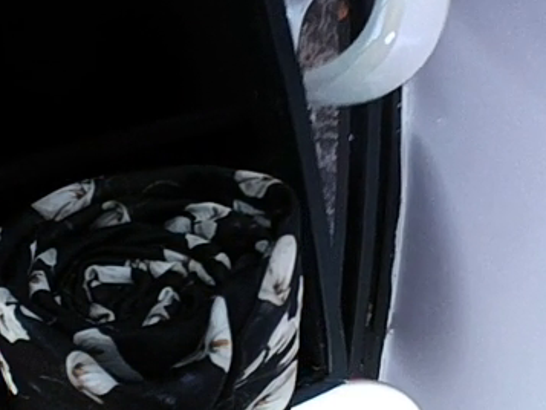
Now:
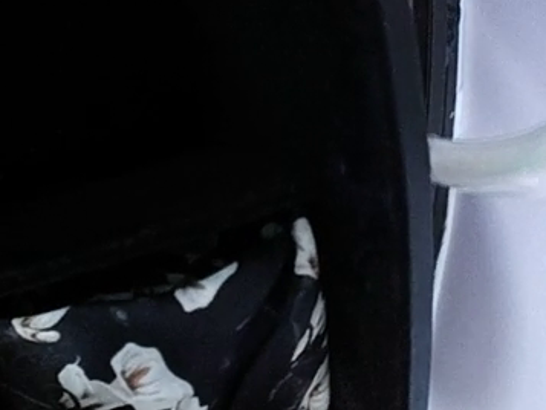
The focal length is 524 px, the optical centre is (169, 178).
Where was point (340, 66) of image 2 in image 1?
[246, 30]
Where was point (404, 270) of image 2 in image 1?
[293, 148]
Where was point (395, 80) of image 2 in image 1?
[273, 31]
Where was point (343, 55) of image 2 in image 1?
[247, 23]
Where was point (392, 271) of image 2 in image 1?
[287, 151]
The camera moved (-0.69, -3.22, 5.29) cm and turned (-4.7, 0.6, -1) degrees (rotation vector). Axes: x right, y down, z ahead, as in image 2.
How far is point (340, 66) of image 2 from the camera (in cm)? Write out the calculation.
In image 1: (246, 30)
Lens distortion: too large to triangulate
Depth by eye ≈ 7.8 cm
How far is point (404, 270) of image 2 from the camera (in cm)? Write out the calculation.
In image 1: (293, 148)
Lens distortion: too large to triangulate
Depth by eye ≈ 7.6 cm
